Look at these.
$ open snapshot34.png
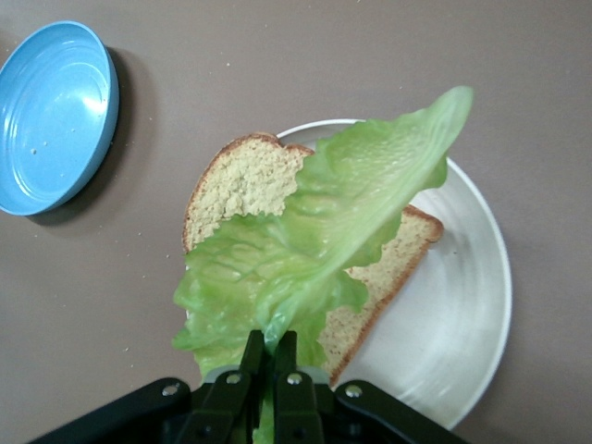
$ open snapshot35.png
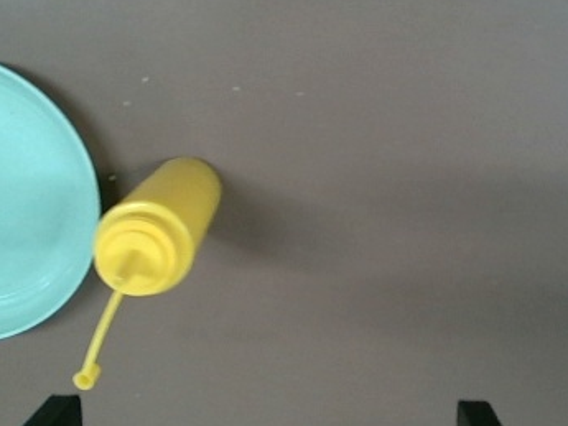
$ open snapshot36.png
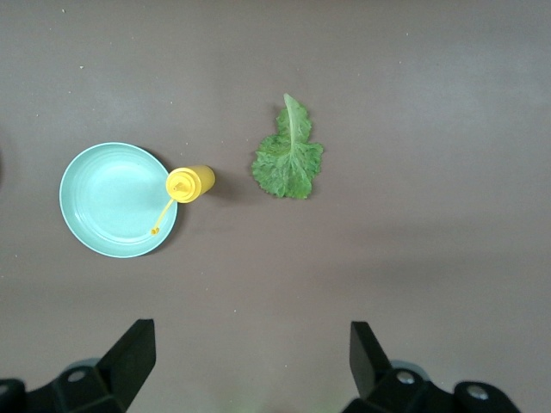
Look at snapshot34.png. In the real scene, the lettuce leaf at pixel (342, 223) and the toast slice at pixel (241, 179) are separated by 4 in, point to point.
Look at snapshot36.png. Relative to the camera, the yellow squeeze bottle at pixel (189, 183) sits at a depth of 17 in.
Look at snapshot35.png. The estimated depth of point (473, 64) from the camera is 16 in.
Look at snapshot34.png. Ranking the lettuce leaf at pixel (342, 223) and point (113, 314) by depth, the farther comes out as point (113, 314).
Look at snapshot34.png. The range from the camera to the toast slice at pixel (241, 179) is 9 in.
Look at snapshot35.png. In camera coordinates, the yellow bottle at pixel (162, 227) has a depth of 12 in.
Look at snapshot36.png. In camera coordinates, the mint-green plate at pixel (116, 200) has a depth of 23 in.
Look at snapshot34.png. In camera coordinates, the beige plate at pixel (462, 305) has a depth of 8 in.
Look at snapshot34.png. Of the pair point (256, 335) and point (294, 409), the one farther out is point (256, 335).
